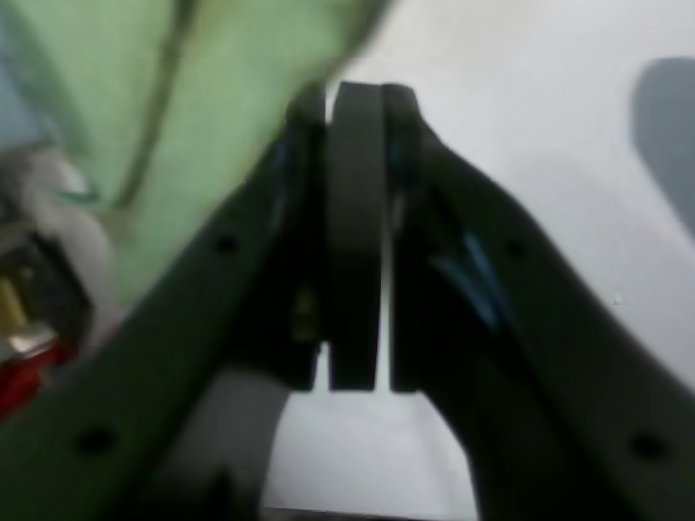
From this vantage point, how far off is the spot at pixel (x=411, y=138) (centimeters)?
9.6 cm
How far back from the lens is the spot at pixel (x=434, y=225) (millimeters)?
88 mm
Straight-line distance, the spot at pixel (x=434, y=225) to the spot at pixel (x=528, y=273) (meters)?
0.015 m
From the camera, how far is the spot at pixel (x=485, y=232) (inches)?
3.3 in
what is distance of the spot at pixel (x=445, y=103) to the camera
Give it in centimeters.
19.6 cm
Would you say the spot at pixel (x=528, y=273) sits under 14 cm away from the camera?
yes
